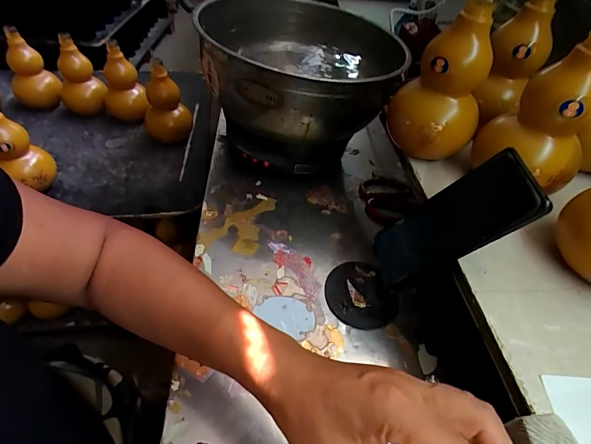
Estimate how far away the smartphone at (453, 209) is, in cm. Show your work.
Opposite edges: (379, 269), (533, 176)
Real span across the view ≈ 17.4 cm
Apparent span = sqrt((533 - 379)^2 + (269 - 176)^2) = 180 px
Focal length ≈ 350 px
Depth = focal length * real span / apparent span = 350 * 17.4 / 180 = 33.8 cm
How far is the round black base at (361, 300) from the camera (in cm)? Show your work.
Opposite edges: (325, 297), (397, 297)
Real span across the view ≈ 9.1 cm
Apparent span = 397 - 325 = 72 px
Depth = focal length * real span / apparent span = 350 * 9.1 / 72 = 44.2 cm
